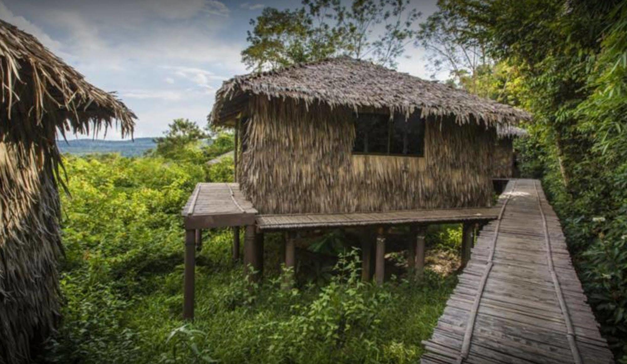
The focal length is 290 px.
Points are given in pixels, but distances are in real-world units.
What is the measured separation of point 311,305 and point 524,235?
3.78m

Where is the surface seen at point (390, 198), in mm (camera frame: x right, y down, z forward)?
(1739, 378, 6574)

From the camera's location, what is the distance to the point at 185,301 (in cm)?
444

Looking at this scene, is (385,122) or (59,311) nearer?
(59,311)

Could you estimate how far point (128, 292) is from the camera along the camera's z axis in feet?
17.6

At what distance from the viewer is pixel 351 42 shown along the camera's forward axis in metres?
17.5

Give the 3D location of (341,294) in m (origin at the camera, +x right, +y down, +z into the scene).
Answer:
(0.44, 1.79, 4.62)

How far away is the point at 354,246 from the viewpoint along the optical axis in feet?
28.2

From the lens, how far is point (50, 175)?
371cm

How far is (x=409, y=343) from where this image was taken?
3840 millimetres

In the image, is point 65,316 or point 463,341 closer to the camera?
point 463,341

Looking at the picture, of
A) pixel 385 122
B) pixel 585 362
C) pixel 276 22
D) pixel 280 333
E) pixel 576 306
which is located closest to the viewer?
pixel 585 362

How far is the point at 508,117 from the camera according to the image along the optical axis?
20.9 feet

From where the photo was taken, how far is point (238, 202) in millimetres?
5883

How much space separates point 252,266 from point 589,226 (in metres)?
6.27

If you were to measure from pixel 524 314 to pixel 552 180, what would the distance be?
10428 millimetres

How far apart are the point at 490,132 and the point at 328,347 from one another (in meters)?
6.42

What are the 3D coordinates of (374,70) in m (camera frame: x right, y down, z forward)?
(1.60, -2.93, 7.64)

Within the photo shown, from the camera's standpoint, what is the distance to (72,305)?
4.39 m

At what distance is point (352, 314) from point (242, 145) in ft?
16.2

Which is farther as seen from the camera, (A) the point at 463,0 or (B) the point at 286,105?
(A) the point at 463,0

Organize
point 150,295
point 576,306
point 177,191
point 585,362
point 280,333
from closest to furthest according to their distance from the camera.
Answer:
point 585,362 < point 576,306 < point 280,333 < point 150,295 < point 177,191

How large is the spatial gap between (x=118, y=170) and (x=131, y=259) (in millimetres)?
9485
